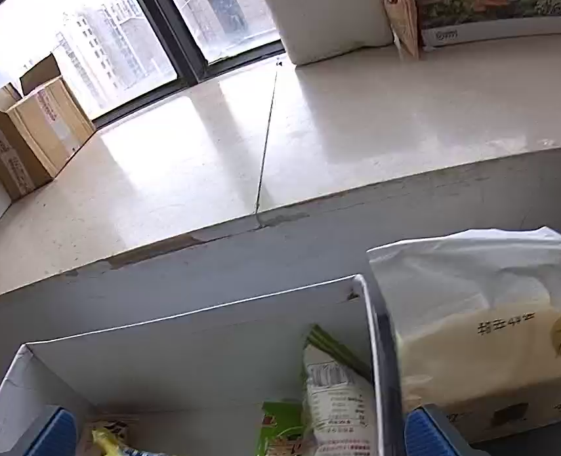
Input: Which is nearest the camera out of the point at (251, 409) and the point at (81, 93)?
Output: That would be the point at (251, 409).
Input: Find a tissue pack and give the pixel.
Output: (499, 346)
